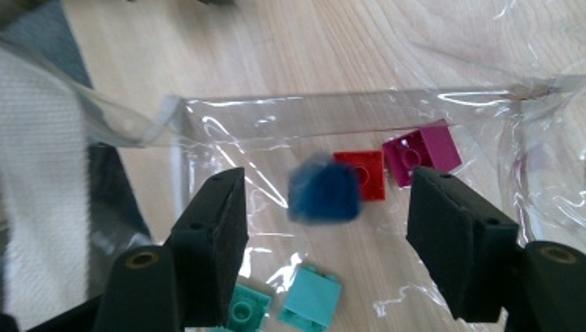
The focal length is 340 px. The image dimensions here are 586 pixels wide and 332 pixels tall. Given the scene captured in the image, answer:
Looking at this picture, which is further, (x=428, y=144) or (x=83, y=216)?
(x=428, y=144)

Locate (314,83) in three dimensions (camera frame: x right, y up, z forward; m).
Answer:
(0.015, 0.057, 0.237)

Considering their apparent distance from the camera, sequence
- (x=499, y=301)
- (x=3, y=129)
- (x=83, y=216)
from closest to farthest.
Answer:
(x=499, y=301)
(x=3, y=129)
(x=83, y=216)

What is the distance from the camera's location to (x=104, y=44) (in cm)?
25.5

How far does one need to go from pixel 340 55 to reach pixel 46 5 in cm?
22.7

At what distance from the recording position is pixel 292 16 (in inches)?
9.40

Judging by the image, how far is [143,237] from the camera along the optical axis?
0.254 metres

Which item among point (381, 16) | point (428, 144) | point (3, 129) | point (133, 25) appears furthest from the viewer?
point (133, 25)

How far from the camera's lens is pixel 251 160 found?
0.243 meters

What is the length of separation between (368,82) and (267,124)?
0.250 ft

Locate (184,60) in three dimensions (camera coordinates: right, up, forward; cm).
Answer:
(-7.9, 7.7, 24.8)

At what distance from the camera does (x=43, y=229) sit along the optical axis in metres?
0.124

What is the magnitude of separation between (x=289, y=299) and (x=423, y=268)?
94mm

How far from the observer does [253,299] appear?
0.234 meters

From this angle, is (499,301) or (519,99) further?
(519,99)

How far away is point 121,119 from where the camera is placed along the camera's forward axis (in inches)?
10.01

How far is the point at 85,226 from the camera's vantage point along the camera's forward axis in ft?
0.431

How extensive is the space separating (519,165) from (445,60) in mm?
85

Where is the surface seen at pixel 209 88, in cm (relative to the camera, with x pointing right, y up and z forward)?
(-6.0, 5.6, 24.6)

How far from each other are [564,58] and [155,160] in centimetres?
28.8

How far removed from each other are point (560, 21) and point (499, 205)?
127 millimetres

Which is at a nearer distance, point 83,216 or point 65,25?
point 83,216

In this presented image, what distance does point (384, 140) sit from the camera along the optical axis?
9.13 inches
